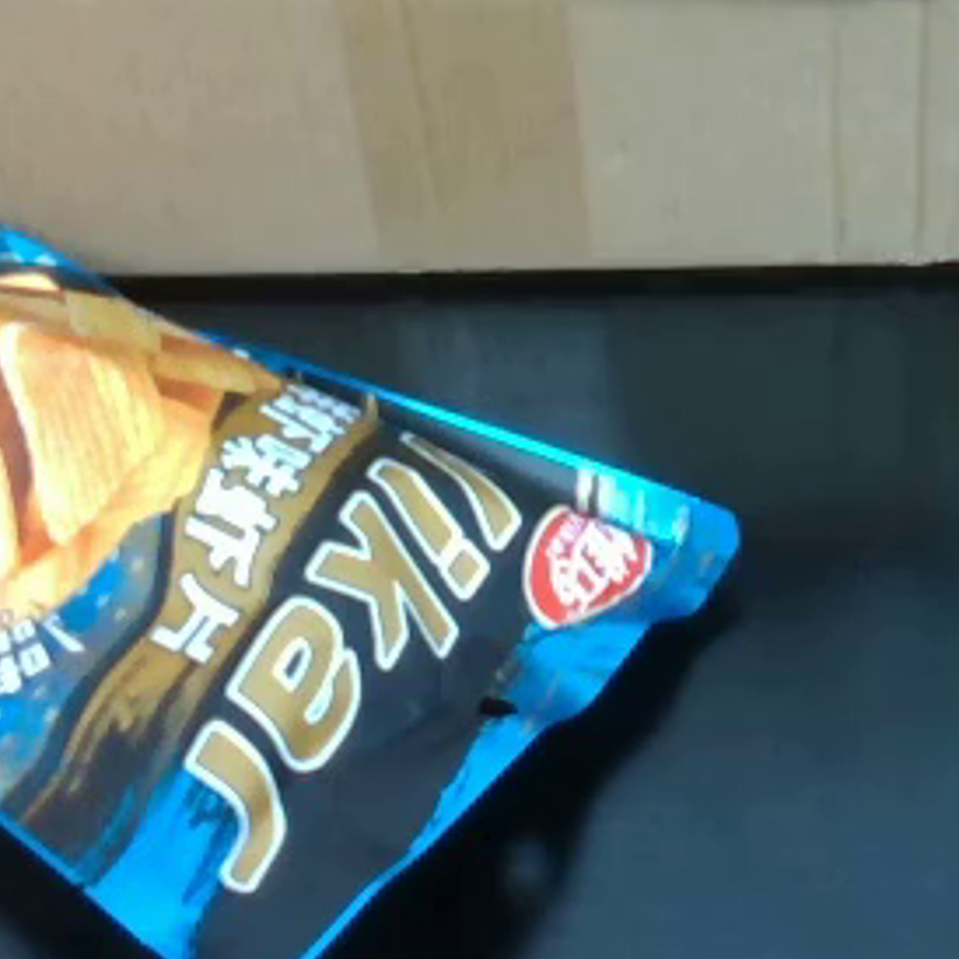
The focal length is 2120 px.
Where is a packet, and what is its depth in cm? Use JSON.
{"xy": [253, 607], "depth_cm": 39.6}
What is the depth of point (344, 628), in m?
0.396
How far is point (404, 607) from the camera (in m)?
0.402
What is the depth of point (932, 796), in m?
0.417
